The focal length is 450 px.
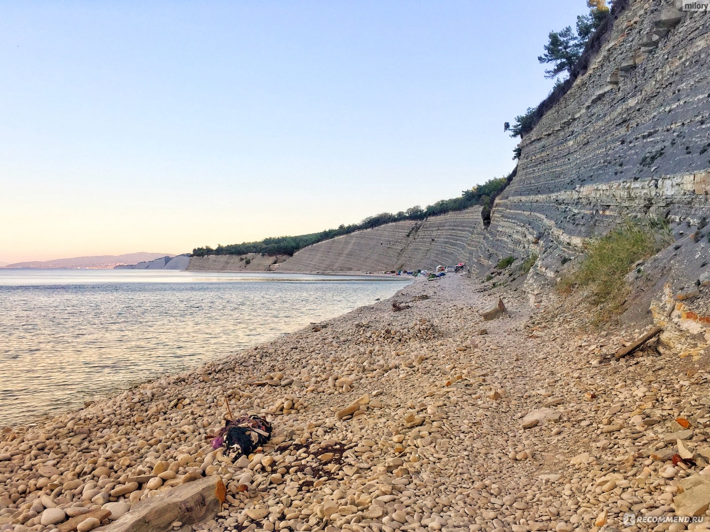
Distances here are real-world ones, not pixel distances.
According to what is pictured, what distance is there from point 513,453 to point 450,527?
4.64 feet

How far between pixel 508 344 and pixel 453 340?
1.46 metres

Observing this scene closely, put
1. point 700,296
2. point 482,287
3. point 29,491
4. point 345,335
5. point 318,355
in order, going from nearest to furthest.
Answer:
point 29,491 → point 700,296 → point 318,355 → point 345,335 → point 482,287

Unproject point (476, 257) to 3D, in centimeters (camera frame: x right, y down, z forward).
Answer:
(1010, -68, 3691)

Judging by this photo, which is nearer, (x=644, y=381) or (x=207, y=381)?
(x=644, y=381)

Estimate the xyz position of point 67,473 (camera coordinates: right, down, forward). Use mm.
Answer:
(-3411, 2463, 5285)

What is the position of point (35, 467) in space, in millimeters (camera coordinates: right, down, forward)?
(-3969, 2509, 5527)

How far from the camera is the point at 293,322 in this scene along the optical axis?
63.4ft

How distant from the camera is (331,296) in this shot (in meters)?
33.3

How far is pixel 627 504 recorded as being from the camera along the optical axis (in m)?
3.18

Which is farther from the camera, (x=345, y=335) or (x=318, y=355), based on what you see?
(x=345, y=335)

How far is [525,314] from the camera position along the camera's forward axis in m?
11.6

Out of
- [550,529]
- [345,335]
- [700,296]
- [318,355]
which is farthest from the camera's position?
[345,335]

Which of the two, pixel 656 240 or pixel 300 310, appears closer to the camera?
pixel 656 240

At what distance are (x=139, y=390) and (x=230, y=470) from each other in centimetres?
455

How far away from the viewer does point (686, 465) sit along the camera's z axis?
334 centimetres

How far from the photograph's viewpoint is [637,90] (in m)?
15.0

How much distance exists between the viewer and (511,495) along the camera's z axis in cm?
376

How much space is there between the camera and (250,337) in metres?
15.4

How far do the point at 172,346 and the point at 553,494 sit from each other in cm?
1303

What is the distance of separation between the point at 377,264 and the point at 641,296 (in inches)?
2800

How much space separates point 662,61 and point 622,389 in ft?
42.9

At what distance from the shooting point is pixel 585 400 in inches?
209
